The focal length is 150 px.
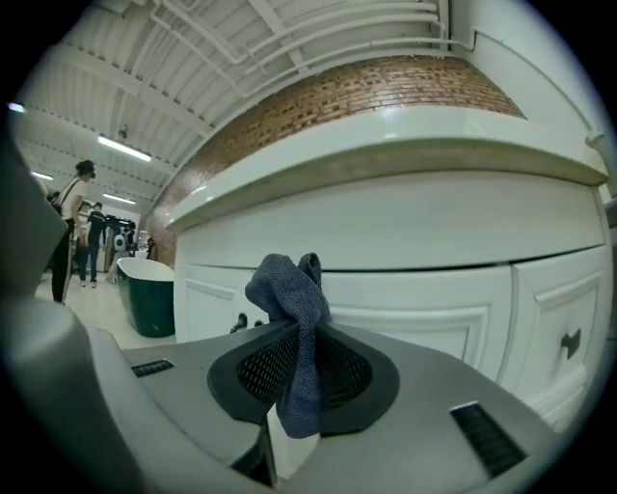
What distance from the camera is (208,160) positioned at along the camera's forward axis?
1.586 metres

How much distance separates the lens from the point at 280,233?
0.649ft

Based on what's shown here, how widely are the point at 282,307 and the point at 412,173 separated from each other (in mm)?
183

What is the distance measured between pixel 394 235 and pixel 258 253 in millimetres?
179

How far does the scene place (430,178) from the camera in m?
0.121

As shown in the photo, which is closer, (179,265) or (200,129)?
(179,265)

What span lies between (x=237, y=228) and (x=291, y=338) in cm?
21.3

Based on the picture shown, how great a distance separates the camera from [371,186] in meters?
0.150

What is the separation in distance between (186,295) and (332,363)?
0.413 meters

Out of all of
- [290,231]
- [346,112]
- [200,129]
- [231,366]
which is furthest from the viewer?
[200,129]

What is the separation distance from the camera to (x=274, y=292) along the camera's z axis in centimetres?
10.3

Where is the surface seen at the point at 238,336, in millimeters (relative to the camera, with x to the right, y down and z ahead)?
(-38, 50, 69)

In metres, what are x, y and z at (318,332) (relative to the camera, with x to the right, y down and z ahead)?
(0.008, 0.059, 0.090)

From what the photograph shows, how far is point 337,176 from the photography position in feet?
0.495

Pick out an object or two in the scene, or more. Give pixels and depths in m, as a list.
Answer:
- cloth (287, 288): 0.101 m

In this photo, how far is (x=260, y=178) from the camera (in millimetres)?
161

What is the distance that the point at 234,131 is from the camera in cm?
142.9
